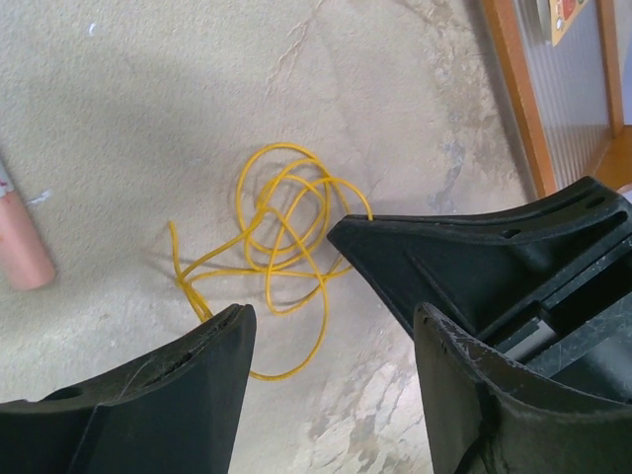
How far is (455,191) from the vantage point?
0.30 meters

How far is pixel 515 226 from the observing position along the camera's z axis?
0.17 metres

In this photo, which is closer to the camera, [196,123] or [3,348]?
[3,348]

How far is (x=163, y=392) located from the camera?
0.08m

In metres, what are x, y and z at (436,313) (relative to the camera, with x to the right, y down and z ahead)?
(0.037, 0.023, 0.127)

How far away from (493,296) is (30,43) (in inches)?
7.31

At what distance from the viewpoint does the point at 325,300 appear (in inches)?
9.56

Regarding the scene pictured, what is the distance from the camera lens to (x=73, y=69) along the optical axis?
0.486 feet

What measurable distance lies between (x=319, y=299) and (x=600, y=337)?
0.456 ft

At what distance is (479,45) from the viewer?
11.39 inches

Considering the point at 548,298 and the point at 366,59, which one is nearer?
the point at 548,298

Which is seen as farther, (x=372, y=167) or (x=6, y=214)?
(x=372, y=167)

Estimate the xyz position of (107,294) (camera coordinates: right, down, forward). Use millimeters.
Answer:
(-79, 22, 169)

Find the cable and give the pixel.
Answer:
[291,237]

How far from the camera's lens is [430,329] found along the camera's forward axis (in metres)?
0.12

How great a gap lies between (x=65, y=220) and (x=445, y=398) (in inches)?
5.44

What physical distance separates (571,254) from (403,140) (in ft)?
0.43

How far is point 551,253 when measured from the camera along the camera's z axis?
157mm
